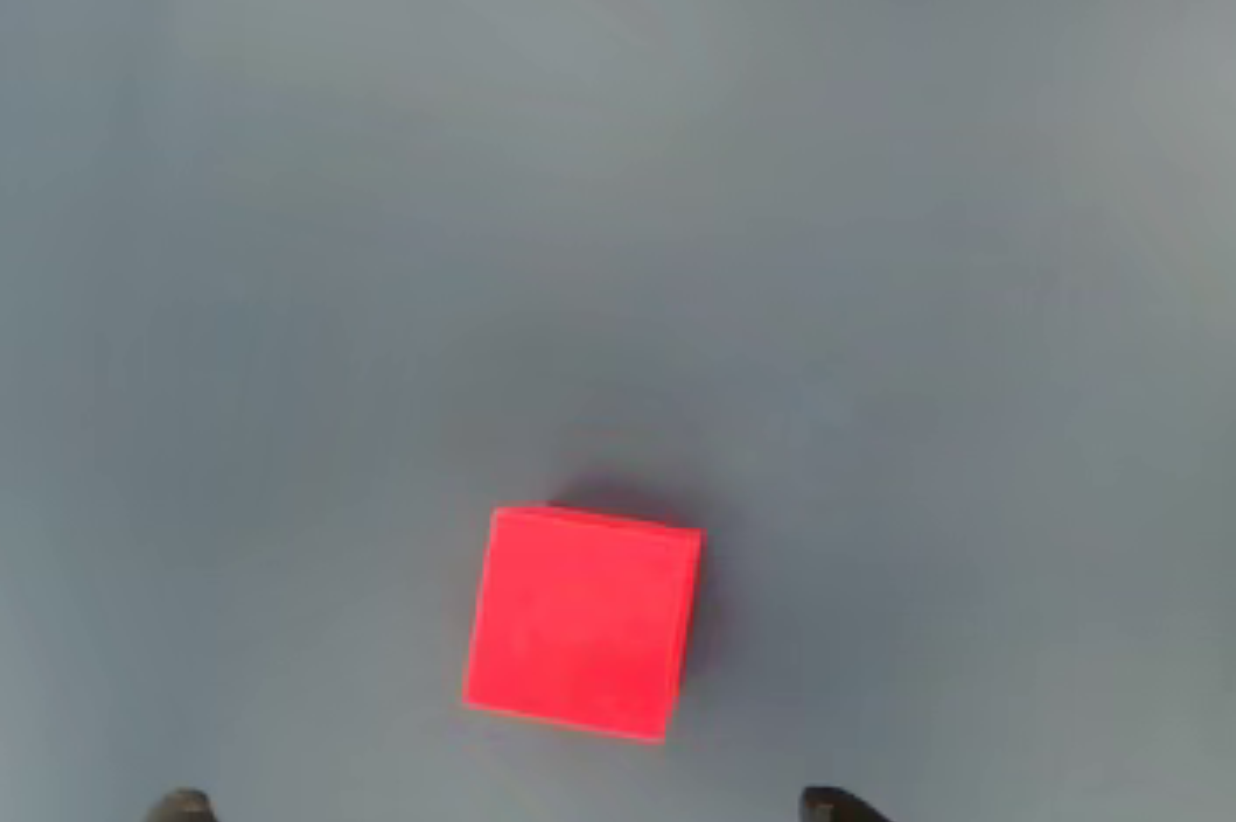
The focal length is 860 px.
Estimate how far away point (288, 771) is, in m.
0.20
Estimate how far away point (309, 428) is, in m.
0.20
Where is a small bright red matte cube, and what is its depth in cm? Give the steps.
Pixel: (582, 592)
Edges: (481, 603), (685, 637)
Size in pixels = √((685 - 481)² + (637 - 603)²) = 207 px
True size ≈ 3.6 cm
Distance from the camera = focal length · true size / size in pixels = 860 · 3.6 / 207 = 15.0 cm
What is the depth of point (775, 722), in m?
0.19
